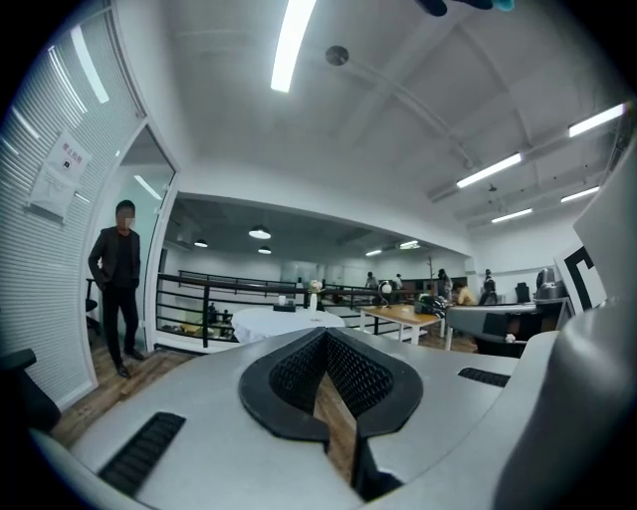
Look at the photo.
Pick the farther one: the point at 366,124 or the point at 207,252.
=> the point at 207,252
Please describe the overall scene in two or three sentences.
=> A wide-angle view shows a bright indoor workspace with white walls, a white ceiling and long strip lights. A person in dark clothing stands near a doorway on the left, while tables, a black railing and several other people appear further back. Grey and black parts of a device fill the foreground.
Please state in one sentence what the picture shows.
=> The picture shows a fisheye view of an office-like room with a person standing by a doorway, tables and a black railing in the background, and grey and black equipment in the foreground.
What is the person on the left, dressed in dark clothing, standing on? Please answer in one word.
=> Floor
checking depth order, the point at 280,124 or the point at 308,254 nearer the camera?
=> the point at 280,124
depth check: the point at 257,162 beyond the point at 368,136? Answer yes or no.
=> no
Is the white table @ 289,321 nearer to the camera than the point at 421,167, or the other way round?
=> the white table @ 289,321
